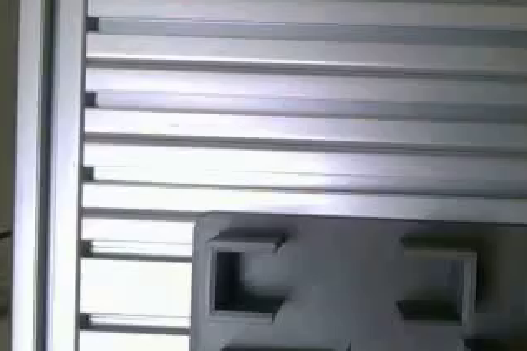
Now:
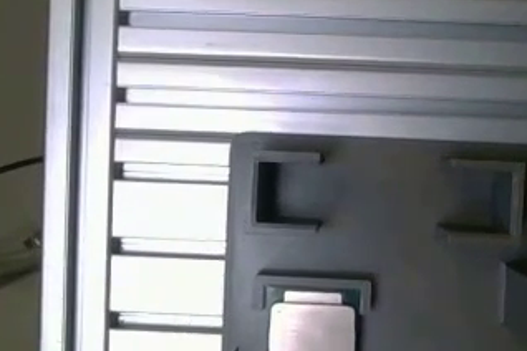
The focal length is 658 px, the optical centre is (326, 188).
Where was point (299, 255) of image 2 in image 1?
[260, 334]
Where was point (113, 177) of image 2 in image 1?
[81, 255]
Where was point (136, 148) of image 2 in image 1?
[103, 226]
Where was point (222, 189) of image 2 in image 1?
[187, 267]
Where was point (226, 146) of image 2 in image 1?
[190, 225]
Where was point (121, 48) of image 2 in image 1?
[88, 129]
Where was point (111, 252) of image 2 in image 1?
[80, 328]
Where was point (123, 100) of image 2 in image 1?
[90, 179]
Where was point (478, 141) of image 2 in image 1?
[438, 220]
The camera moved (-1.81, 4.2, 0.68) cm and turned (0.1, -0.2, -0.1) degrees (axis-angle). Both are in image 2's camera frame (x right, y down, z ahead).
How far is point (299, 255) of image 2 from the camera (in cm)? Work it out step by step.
Match in image 1: (260, 334)
Lens distortion: small
With the camera's turn undone = (260, 334) rotated by (-0.1, 0.2, 0.1) degrees = (262, 335)
Disparity in y = 335 - 255 = 80 px
Pixels from centre = 335 - 188 = 147 px
Depth = (focal length × move down - pixels from centre × move ahead) / disparity = (658 × 4.2 - 147 × 0.68) / 80 = (2763.6 - 99.96) / 80 = 2663.64 / 80 = 33.3 cm
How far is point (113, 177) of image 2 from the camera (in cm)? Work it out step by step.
Match in image 1: (81, 255)
Lens distortion: small
With the camera's turn undone = (81, 255) rotated by (-0.1, 0.2, 0.1) degrees = (83, 256)
Disparity in y = 256 - 177 = 79 px
Pixels from centre = 256 - 188 = 68 px
Depth = (focal length × move down - pixels from centre × move ahead) / disparity = (658 × 4.2 - 68 × 0.68) / 79 = (2763.6 - 46.24) / 79 = 2717.36 / 79 = 34.4 cm
